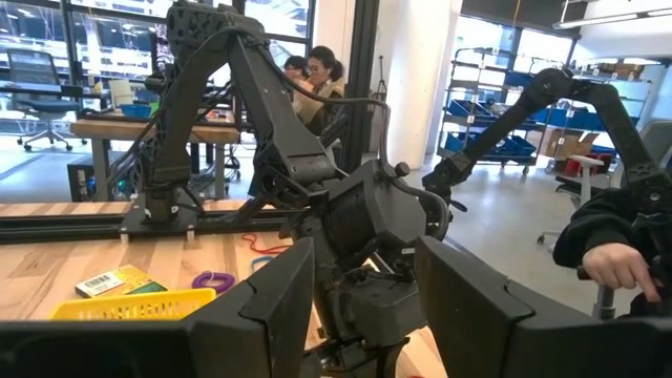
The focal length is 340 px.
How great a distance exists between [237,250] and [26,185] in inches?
133.03

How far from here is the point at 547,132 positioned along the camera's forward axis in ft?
16.527

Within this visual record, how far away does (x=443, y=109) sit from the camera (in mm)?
4727

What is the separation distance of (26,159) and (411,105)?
4275 millimetres

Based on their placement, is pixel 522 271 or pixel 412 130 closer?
pixel 522 271

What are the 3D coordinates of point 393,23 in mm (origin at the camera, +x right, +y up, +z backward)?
(628, 1924, -3862)

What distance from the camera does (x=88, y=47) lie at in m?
3.402

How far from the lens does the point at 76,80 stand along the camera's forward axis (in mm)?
3432

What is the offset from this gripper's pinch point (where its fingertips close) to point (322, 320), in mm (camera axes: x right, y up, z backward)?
(-24, -95, -191)

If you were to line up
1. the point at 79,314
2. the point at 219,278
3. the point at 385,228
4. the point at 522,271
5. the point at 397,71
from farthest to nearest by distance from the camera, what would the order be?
1. the point at 397,71
2. the point at 522,271
3. the point at 219,278
4. the point at 79,314
5. the point at 385,228

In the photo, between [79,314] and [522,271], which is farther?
[522,271]

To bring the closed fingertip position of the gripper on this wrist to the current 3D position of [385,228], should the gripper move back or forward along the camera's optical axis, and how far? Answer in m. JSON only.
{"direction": "forward", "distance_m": 0.149}

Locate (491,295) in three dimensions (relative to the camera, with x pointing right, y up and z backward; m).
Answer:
(0.030, -0.021, -0.067)

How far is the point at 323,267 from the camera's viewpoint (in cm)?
29.9

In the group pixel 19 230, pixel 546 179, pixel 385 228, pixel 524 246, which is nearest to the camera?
pixel 385 228

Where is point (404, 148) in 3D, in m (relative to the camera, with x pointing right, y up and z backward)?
(0.841, 0.551, -4.303)

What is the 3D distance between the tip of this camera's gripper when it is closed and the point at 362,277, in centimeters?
20.0

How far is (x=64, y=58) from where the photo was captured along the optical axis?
11.139 feet

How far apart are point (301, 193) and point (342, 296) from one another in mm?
96

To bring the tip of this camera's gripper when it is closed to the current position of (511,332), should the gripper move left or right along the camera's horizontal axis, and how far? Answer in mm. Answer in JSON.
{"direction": "right", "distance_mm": 20}

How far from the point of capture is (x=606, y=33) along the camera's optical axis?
456.5 centimetres

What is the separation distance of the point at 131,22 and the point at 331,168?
13.415ft

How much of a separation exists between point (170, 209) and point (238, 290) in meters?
0.620

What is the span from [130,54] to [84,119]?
7.074ft

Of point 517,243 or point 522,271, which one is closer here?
point 522,271

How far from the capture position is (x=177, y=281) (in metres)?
0.495

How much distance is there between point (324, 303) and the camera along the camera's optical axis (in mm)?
297
